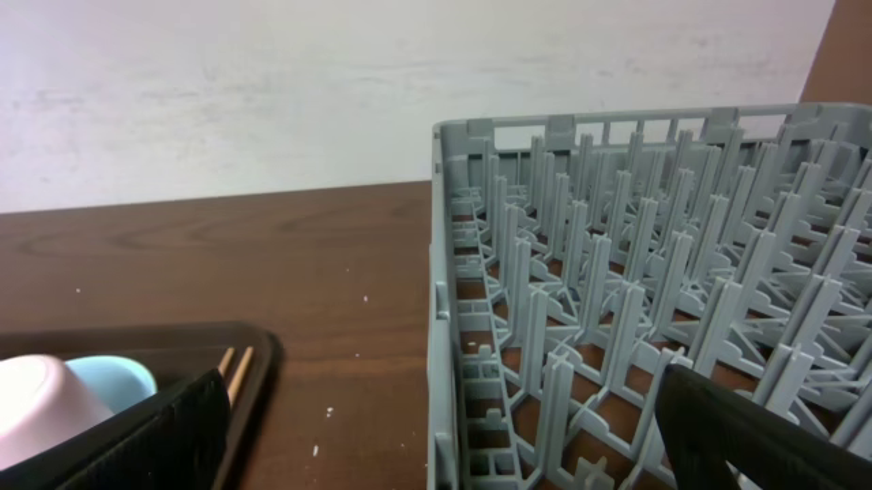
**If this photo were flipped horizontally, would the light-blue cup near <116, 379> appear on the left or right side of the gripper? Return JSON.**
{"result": "right"}

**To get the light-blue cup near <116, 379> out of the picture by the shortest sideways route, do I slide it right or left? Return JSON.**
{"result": "left"}

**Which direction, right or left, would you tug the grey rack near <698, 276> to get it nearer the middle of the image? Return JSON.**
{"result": "left"}

